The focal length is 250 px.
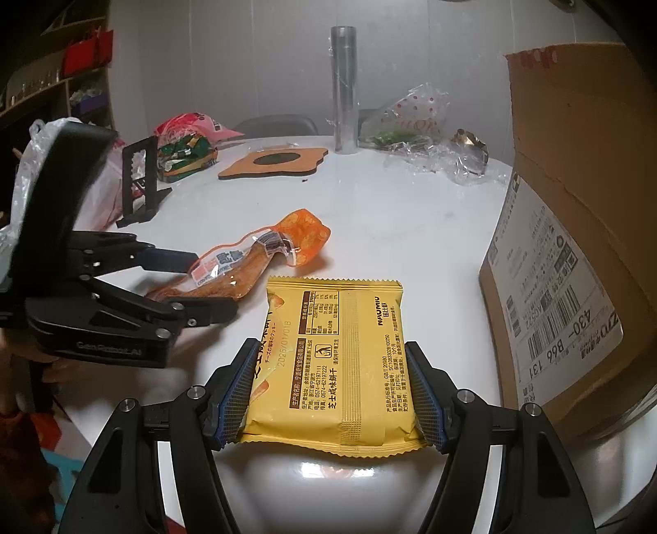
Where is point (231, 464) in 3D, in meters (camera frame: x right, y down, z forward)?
(-0.049, 0.094, 0.097)

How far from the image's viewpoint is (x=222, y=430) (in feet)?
0.204

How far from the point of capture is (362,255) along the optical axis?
0.221 m

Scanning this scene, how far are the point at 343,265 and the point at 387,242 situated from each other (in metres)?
0.055

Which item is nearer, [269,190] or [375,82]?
[269,190]

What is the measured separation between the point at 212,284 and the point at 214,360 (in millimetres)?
59

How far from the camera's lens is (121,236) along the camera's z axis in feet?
0.515

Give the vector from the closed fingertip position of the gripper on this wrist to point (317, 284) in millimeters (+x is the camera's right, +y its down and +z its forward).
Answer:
(-6, -34, 7)

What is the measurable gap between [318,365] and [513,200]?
153 millimetres

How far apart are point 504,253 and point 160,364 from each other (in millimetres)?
212

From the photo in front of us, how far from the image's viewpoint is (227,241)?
248 millimetres

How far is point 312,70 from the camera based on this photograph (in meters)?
0.830

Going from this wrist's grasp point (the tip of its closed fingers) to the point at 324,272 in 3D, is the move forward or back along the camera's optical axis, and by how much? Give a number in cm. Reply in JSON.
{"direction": "forward", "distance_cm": 7.6}

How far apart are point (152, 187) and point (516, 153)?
0.458 metres

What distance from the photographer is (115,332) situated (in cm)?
8.1

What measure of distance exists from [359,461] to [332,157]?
0.504 m

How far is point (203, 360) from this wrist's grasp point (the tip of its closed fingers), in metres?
0.085

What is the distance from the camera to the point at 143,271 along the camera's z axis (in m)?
0.218

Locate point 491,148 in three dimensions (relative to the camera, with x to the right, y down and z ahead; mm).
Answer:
(752, -604, 860)

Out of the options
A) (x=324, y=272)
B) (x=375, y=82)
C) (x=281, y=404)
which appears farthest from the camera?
(x=375, y=82)

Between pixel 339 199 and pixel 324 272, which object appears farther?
pixel 339 199

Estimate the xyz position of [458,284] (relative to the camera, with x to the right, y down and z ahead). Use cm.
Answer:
(10.9, 0.3, 19.1)

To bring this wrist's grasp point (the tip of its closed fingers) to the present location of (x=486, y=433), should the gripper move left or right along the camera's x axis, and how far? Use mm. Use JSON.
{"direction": "right", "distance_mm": 45}

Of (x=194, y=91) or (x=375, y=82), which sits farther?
(x=194, y=91)

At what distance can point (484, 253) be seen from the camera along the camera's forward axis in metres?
0.222

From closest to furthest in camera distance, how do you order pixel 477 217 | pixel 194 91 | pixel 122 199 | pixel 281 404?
pixel 281 404 < pixel 477 217 < pixel 122 199 < pixel 194 91

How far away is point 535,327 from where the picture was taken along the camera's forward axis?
0.091 m
